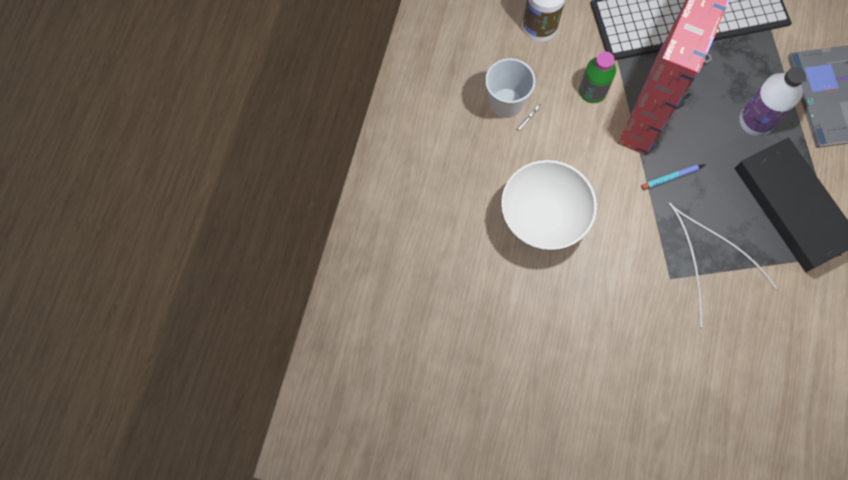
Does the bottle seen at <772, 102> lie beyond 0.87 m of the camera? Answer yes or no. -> yes
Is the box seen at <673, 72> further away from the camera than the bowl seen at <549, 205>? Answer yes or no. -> no
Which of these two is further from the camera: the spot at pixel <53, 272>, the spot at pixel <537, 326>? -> the spot at pixel <53, 272>
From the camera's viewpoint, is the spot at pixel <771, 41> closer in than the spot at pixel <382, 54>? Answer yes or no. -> yes
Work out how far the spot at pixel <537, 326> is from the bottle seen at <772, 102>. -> 0.55 m
